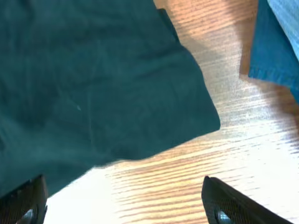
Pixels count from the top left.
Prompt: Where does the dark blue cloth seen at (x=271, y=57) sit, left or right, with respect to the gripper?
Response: right

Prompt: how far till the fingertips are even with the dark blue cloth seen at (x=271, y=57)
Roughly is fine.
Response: 0.12 m

